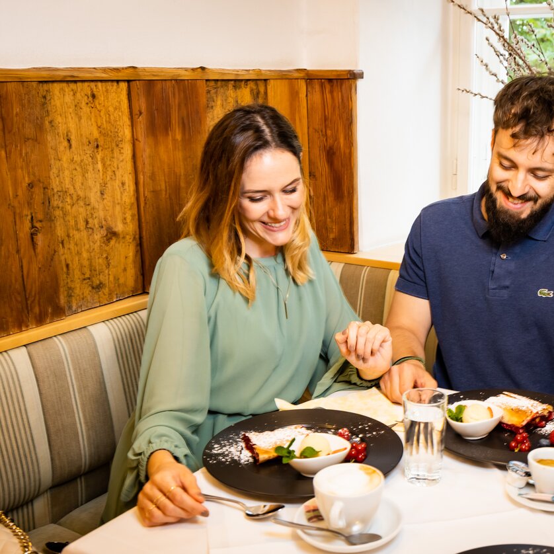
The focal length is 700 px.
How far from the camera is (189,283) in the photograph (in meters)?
1.54

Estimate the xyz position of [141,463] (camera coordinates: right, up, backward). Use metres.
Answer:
(-0.25, -0.34, -1.29)

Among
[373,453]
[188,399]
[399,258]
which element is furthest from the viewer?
[399,258]

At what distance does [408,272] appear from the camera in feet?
6.10

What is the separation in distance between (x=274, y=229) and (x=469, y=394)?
0.57 metres

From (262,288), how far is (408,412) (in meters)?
0.63

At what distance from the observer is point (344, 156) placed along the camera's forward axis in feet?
7.98

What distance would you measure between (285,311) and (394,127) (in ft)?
3.80

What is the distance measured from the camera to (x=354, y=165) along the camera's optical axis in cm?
242

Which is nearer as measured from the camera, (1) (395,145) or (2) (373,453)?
(2) (373,453)

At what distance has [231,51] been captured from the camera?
86.3 inches

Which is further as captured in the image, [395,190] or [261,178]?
[395,190]

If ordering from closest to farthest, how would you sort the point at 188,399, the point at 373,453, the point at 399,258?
the point at 373,453
the point at 188,399
the point at 399,258

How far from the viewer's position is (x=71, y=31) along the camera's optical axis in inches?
68.9

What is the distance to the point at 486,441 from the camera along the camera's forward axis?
1.18 m

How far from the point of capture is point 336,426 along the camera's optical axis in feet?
4.14

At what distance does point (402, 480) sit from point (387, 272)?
1.16 m

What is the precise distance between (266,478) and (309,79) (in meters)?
1.71

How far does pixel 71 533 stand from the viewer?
1.66 m

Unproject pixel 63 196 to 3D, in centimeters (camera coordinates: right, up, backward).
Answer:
(-54, 21, -178)

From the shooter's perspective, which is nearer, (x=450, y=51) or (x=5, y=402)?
(x=5, y=402)

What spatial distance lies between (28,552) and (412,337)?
3.35 feet

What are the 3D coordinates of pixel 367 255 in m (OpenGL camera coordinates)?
(0.31, 0.07, -2.45)
